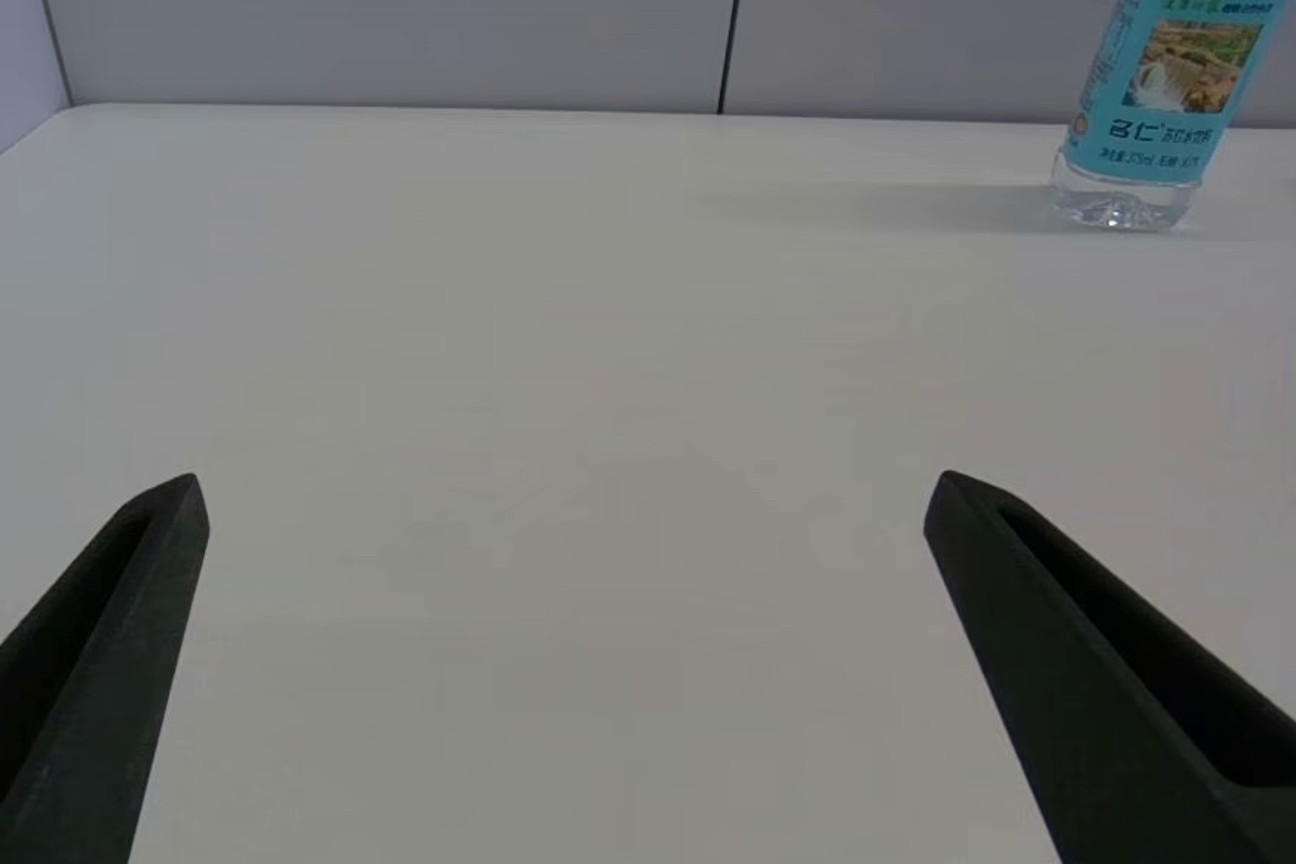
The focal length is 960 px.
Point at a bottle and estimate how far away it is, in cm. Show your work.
Pixel: (1182, 46)
Edge pixels: (1091, 69), (1221, 130)
Span in pixels = sqrt((1221 - 1091)**2 + (130 - 69)**2) = 144 px
Real span ~ 6.2 cm
Distance = focal length * real span / span in pixels = 960 * 6.2 / 144 = 41.3 cm
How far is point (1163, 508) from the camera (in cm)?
29.1
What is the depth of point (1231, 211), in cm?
47.2
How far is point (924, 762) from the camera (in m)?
0.219
